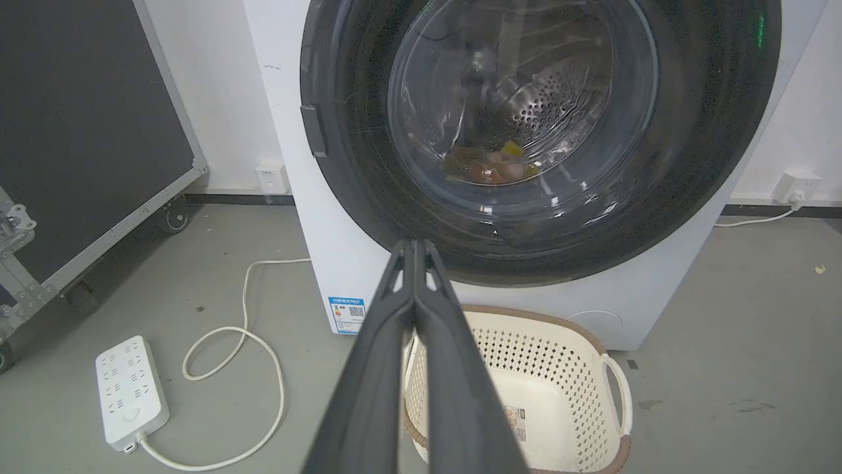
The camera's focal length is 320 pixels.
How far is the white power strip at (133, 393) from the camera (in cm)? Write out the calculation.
Actual span: about 11.3 cm
Edges: (100, 404), (161, 385)
Apparent span = sqrt((161 - 100)^2 + (404 - 385)^2) = 64 px
Distance = focal length * actual span / apparent span = 320 * 11.3 / 64 = 56.5 cm
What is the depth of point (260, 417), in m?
0.573
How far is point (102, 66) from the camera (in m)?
0.734
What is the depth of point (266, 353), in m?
0.680
